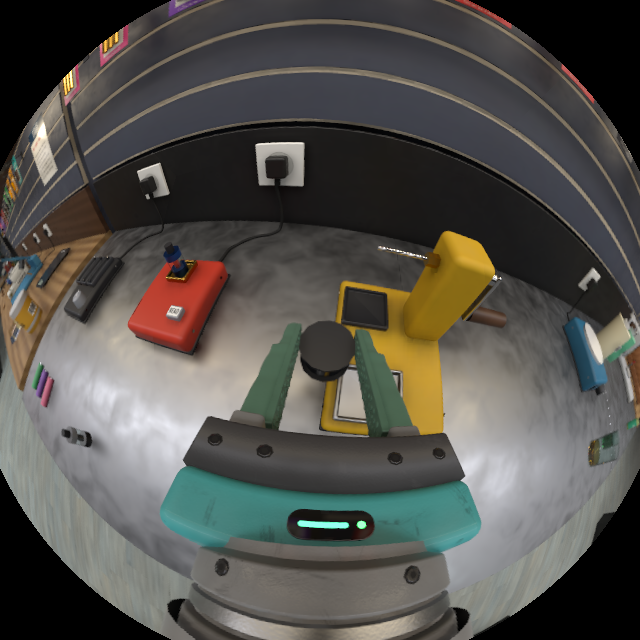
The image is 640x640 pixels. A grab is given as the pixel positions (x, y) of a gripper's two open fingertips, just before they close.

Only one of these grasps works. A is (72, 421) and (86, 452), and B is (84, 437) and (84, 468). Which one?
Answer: A

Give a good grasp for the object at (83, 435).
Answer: [[78, 422], [78, 452]]

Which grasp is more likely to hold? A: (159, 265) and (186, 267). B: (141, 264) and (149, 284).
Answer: A

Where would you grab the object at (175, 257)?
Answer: [[159, 274], [194, 251]]

